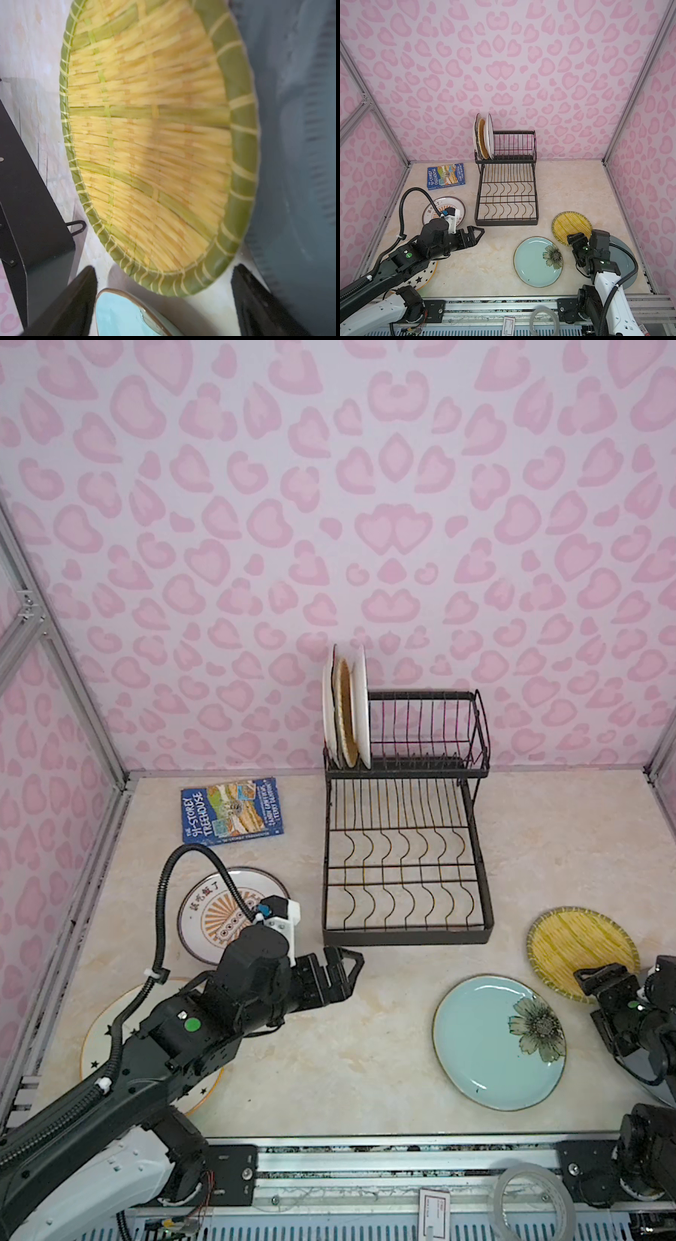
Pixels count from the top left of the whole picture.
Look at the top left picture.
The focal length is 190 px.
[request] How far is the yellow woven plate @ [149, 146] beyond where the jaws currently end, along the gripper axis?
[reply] 50 millimeters.
